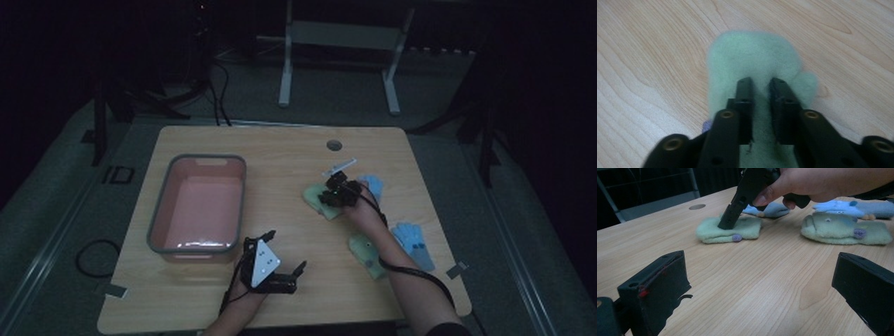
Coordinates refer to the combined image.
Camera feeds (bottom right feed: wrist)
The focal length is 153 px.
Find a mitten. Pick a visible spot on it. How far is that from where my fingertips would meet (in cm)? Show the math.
Where the fingertips would meet: pixel (758, 262), depth ≈ 11.4 cm
Mitten: pixel (728, 230), depth ≈ 25.9 cm
Forward = object depth − fingertip depth = 25.9 − 11.4 = 14.5 cm
Right of the fingertips ≈ -3.9 cm
Down from the fingertips ≈ -4.4 cm
Distance = √(forward² + right² + down²) = √(14.5² + (-3.9)² + (-4.4)²) = 15.6 cm
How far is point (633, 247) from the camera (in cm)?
28.1
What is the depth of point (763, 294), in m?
0.162
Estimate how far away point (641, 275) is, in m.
0.063
